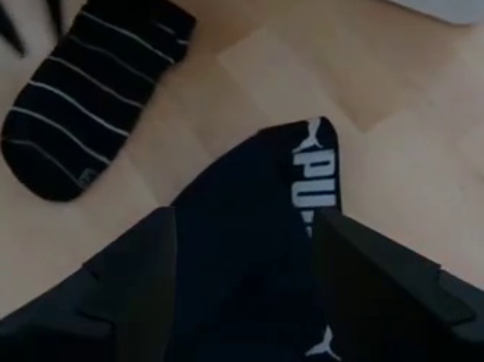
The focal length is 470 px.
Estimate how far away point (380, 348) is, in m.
0.074
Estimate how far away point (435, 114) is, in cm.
29.9
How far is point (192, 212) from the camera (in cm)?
26.6
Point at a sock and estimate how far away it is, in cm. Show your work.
Position in the image: (85, 94)
Endpoints: (46, 59), (137, 119)
Span in the image = sqrt((137 - 46)**2 + (119 - 59)**2) = 109 px
Real span ~ 7.4 cm
Distance from the camera = focal length * real span / span in the image = 470 * 7.4 / 109 = 31.9 cm
